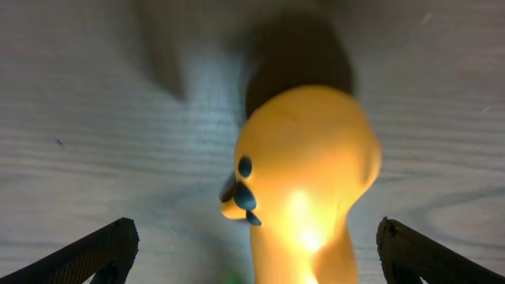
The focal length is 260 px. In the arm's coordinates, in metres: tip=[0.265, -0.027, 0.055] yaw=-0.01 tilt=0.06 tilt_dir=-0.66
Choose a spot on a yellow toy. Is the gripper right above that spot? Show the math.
Yellow toy: pixel (308, 150)
Going straight down, the gripper lands at: (250, 208)
Gap right in the picture ≈ 0.022 m
Gap up in the picture ≈ 0.026 m
Picture right, in the arm's axes = (cos(yaw), sin(yaw)) = (cos(-0.01), sin(-0.01)) = (1.000, -0.010)
Picture up, in the arm's axes = (-sin(yaw), cos(yaw)) = (0.010, 1.000)
Move = gap right * picture right + gap up * picture up = 0.022 * (1.000, -0.010) + 0.026 * (0.010, 1.000) = (0.022, 0.026) m
New position = tip + move = (0.265, -0.027) + (0.022, 0.026) = (0.287, -0.001) m
Length of the move = sqrt(0.022^2 + 0.026^2) = 0.034 m
Lined up (within 0.02 m)? 0.034 >= 0.02, so no
